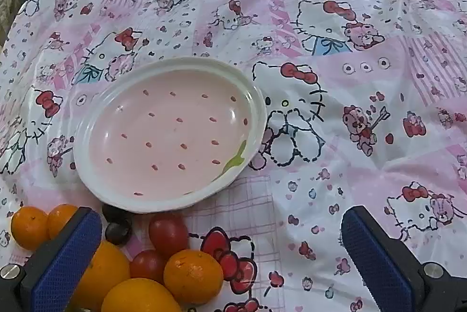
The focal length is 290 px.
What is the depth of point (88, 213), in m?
0.101
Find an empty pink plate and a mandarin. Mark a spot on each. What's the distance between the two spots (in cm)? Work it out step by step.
Empty pink plate: pixel (100, 176), depth ≈ 26.4 cm
Mandarin: pixel (193, 276), depth ≈ 18.1 cm
Offset across the image ≈ 11.1 cm
Depth offset = 26.4 − 18.1 = 8.3 cm
Distance = √(offset across the image² + depth offset²) = √(11.1² + 8.3²) = 13.9 cm
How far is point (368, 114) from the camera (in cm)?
26.7
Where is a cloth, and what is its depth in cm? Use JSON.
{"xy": [399, 95], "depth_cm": 27.2}
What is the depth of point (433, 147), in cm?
23.6
